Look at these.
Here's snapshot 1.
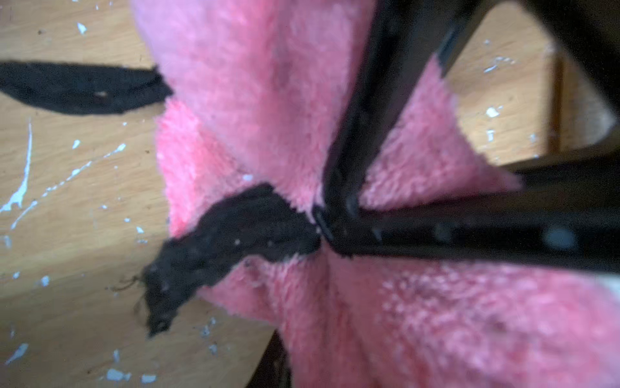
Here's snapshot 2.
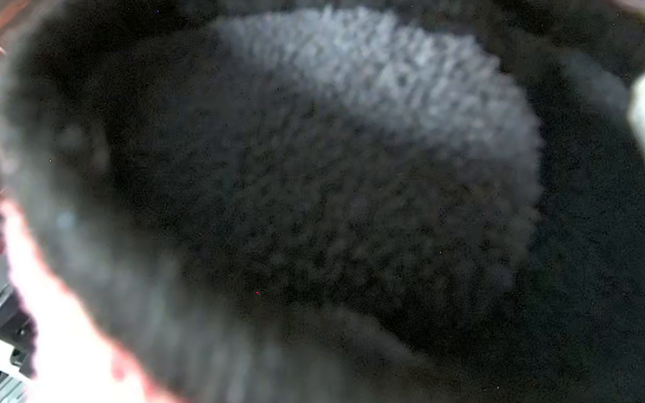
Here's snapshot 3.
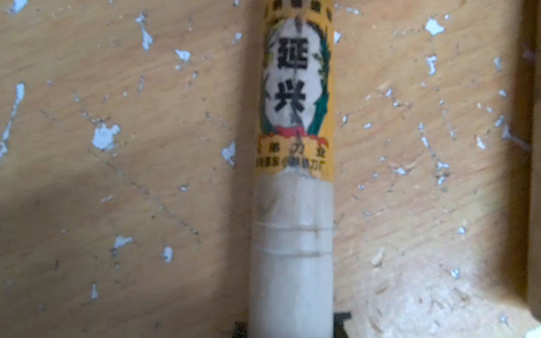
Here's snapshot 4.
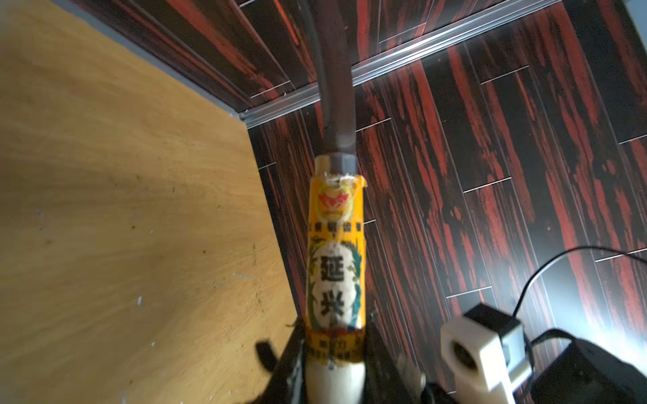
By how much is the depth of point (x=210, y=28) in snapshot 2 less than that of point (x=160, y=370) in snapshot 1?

4.1 cm

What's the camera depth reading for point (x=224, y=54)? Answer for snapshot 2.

6.0 cm

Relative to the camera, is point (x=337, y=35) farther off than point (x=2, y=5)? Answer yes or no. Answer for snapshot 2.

no

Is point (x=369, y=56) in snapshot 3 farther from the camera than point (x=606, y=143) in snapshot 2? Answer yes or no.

yes

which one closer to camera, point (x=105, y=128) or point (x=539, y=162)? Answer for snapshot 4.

point (x=105, y=128)

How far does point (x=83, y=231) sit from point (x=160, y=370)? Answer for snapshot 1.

7.6 cm

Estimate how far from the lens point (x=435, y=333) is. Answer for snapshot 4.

57.6 cm

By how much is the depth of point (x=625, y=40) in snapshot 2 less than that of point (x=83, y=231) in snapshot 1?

3.8 cm

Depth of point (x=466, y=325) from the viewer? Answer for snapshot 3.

9.9 cm

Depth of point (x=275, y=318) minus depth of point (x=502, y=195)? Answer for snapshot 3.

-2.1 cm

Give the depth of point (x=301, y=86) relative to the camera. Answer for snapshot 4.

58.4 cm

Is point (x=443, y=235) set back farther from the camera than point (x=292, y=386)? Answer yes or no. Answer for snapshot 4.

yes

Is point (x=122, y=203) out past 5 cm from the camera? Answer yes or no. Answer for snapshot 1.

yes

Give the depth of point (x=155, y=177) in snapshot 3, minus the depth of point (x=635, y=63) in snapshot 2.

2.9 cm

